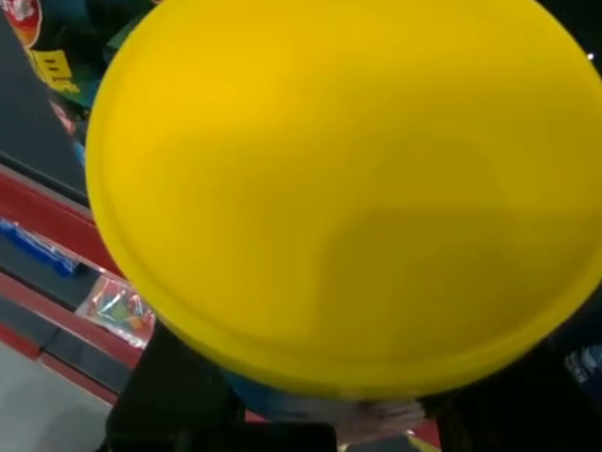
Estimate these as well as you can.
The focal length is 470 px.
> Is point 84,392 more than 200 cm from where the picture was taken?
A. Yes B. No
B.
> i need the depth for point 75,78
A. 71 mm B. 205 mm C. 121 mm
B.
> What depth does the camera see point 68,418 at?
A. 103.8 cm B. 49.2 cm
A.
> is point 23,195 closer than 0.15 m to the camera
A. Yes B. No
B.
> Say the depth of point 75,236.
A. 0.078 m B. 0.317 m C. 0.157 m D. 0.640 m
B.
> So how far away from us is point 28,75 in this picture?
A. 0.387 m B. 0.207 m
A.
